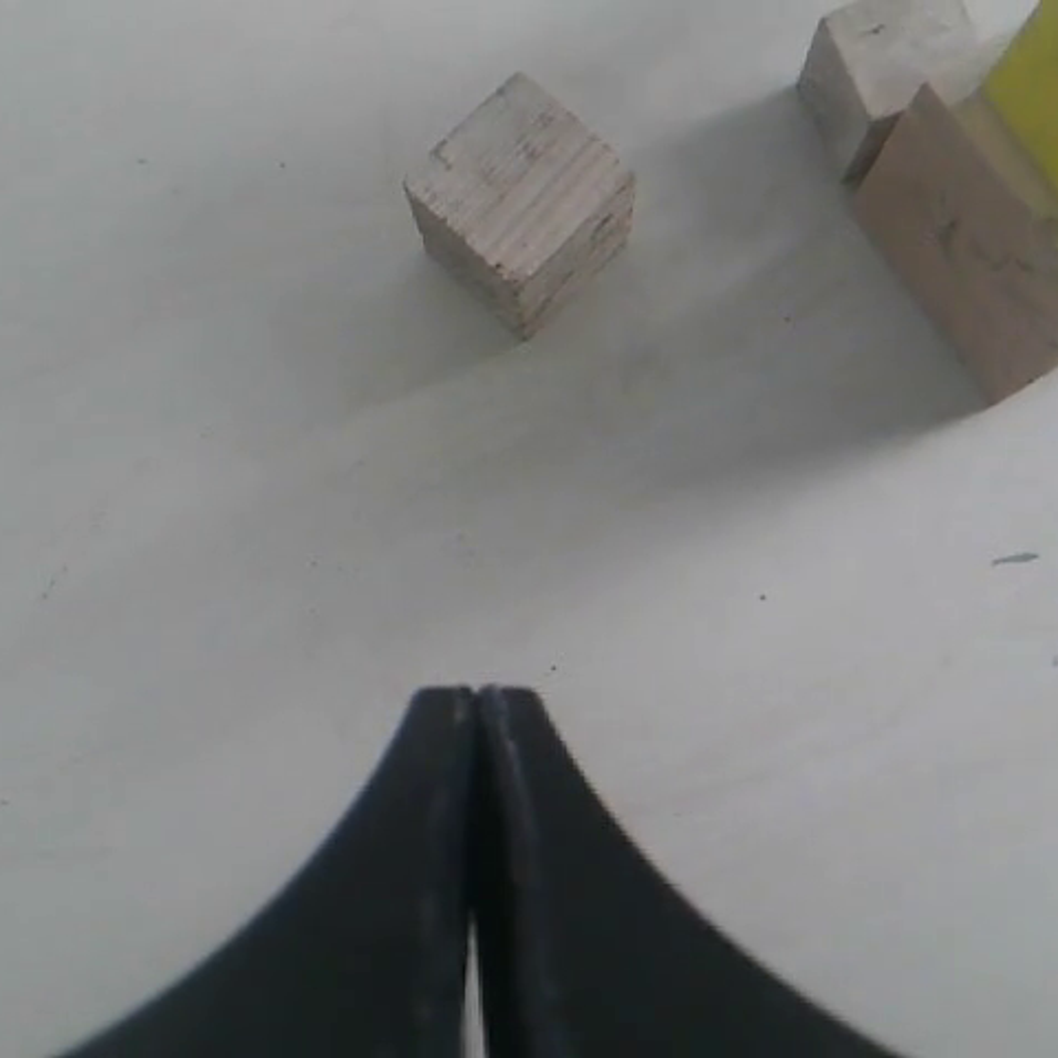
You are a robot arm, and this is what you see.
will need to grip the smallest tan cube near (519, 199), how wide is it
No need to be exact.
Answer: approx. 6 cm
